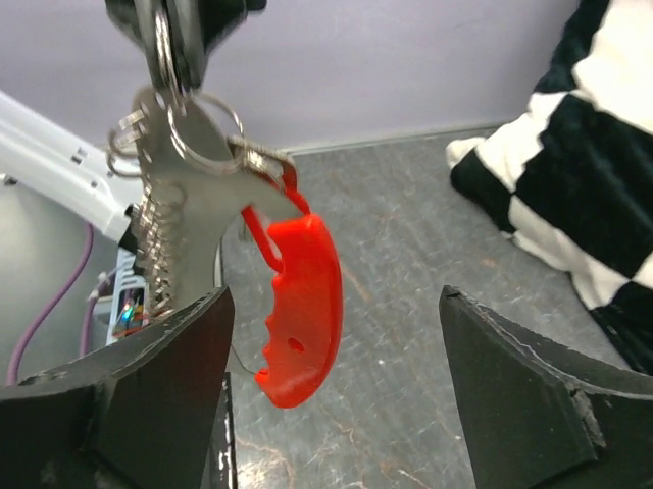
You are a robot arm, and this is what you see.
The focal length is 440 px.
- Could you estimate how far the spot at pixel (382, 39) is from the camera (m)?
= 0.672
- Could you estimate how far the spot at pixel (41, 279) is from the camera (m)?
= 0.546
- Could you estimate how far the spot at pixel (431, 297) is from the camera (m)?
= 0.524
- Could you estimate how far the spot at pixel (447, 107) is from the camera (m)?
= 0.789
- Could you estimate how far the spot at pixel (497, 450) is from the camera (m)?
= 0.096
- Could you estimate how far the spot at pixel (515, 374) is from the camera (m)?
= 0.085
